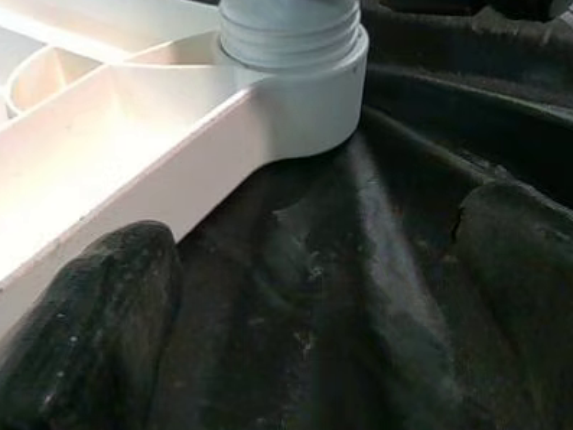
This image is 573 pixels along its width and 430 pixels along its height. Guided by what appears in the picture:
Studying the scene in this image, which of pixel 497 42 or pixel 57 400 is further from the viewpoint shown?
pixel 497 42

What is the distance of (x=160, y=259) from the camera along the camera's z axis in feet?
0.295

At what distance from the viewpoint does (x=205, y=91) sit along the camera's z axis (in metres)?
0.190

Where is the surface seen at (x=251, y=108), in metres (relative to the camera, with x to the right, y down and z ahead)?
(-0.011, -0.033, 0.181)

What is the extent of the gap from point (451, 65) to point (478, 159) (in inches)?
2.23

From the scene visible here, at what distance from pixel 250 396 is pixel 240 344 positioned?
0.56 inches

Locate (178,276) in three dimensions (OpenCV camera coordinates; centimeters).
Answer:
(-1.9, 1.1, 10.7)

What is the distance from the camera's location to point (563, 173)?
0.635 ft

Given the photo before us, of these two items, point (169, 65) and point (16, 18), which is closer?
point (169, 65)

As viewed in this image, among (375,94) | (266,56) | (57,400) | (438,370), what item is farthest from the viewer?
(375,94)

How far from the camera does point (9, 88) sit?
0.191 meters

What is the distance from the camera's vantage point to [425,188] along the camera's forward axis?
189 mm

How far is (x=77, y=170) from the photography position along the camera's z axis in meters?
0.188

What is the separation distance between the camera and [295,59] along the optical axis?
0.605ft

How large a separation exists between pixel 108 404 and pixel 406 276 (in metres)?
0.111

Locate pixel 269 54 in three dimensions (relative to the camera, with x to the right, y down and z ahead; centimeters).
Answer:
(-0.5, -5.1, 18.4)

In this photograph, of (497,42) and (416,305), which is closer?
(416,305)

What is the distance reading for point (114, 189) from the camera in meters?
0.134

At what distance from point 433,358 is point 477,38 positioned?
157 mm

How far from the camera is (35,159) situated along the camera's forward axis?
175 mm

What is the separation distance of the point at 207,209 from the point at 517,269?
10.5 cm

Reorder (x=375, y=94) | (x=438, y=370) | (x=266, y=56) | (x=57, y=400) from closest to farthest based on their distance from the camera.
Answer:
1. (x=57, y=400)
2. (x=438, y=370)
3. (x=266, y=56)
4. (x=375, y=94)

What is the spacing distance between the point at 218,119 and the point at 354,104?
58 millimetres
